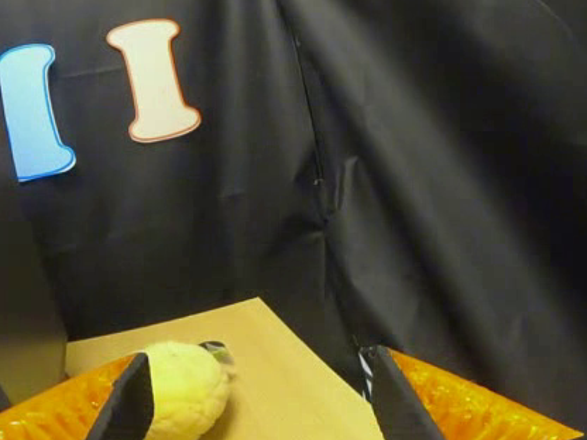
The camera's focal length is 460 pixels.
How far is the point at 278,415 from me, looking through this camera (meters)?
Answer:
0.554
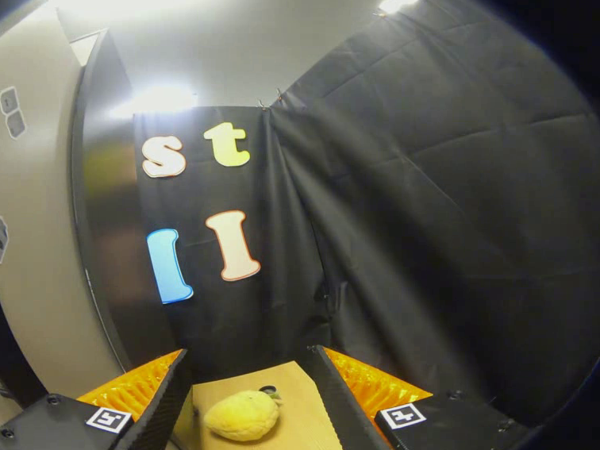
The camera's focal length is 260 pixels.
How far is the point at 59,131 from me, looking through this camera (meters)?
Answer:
0.191
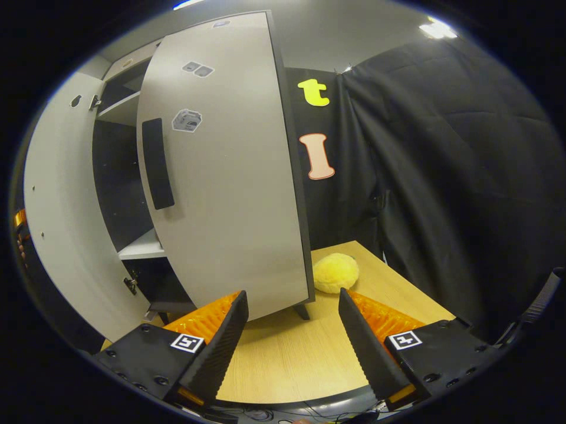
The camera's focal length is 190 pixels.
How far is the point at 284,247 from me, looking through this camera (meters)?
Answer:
0.351
